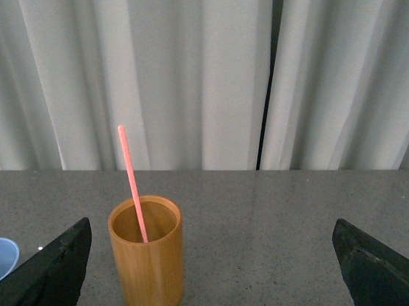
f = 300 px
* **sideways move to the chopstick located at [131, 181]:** 6.7 centimetres to the left
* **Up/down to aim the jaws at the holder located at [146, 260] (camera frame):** down
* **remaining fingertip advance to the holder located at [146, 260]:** 13.1 centimetres
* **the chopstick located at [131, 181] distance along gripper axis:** 20.6 centimetres
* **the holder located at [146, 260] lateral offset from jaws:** 4.5 centimetres to the left
